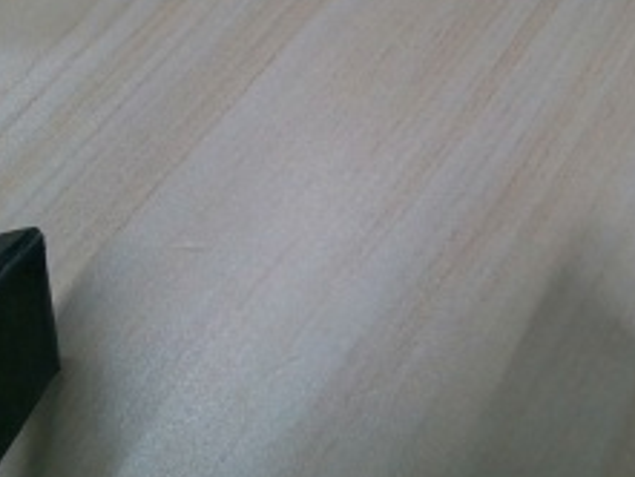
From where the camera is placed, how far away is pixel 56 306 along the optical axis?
0.328 ft

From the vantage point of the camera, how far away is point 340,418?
0.313 ft

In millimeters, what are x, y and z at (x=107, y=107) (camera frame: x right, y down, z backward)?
(-40, -25, -116)

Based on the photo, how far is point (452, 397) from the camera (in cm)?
9.8

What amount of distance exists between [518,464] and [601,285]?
0.033m

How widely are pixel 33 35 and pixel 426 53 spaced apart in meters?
0.080

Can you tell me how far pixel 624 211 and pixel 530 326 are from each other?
2.9 centimetres

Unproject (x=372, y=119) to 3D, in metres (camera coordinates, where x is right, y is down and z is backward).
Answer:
(0.010, -0.023, -0.118)

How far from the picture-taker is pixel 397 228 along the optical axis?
0.356ft

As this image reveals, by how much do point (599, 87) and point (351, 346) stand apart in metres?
0.072

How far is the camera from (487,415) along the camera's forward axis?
97 millimetres

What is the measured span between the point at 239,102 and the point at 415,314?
5.1 centimetres

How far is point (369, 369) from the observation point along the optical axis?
0.324 feet

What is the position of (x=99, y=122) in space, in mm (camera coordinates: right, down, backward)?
(-41, -22, -115)

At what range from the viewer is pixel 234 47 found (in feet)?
0.404

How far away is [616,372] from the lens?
100 mm

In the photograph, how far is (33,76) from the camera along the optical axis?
0.388ft

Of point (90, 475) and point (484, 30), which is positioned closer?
point (90, 475)

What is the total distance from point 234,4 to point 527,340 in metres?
0.087

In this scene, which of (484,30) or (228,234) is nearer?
(228,234)

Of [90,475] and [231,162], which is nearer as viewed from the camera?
[90,475]
